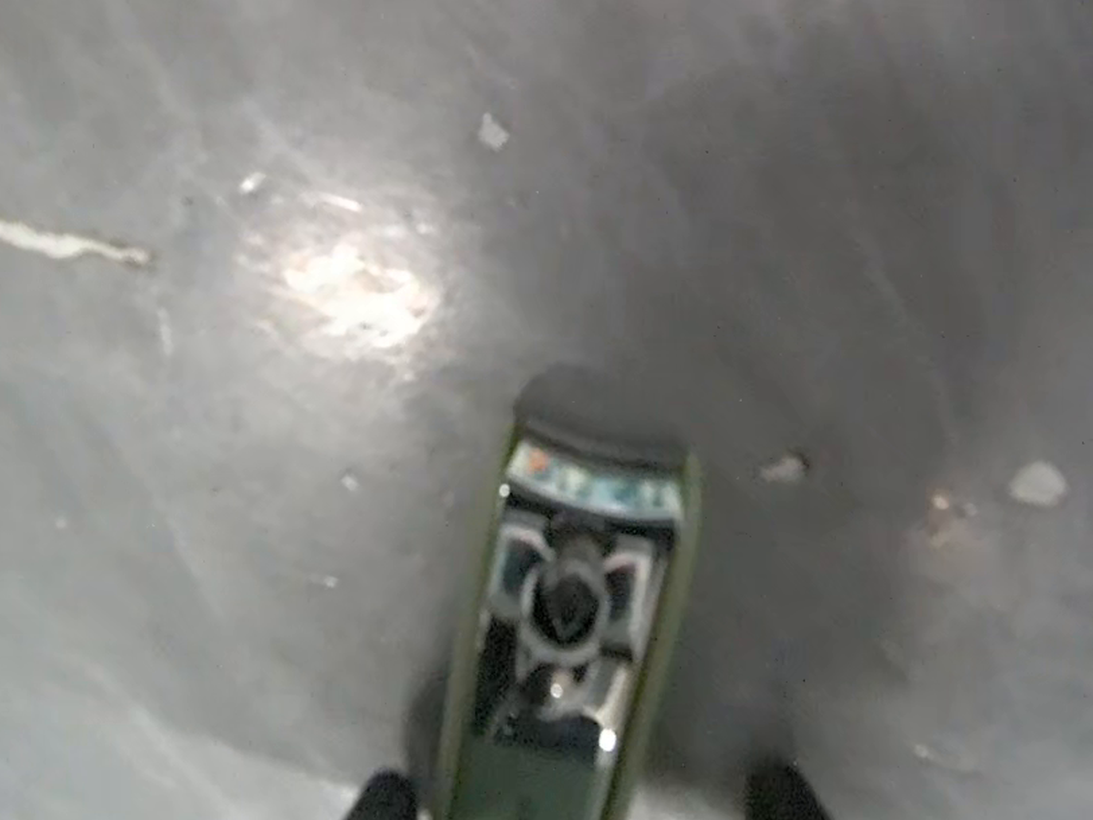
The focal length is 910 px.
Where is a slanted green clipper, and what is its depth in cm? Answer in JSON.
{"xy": [594, 536], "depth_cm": 8.1}
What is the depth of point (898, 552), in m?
0.081
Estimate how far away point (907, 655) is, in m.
0.085
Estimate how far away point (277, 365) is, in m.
0.081
